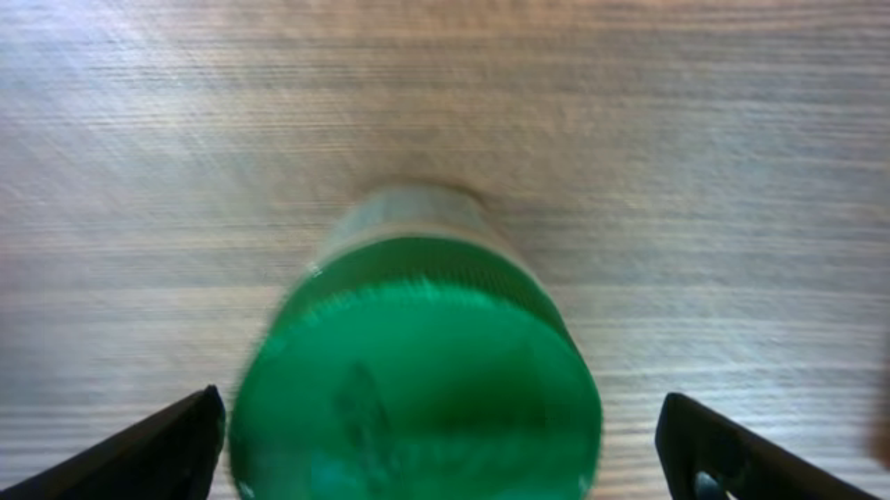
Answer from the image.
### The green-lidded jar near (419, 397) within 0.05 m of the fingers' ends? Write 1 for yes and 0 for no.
1

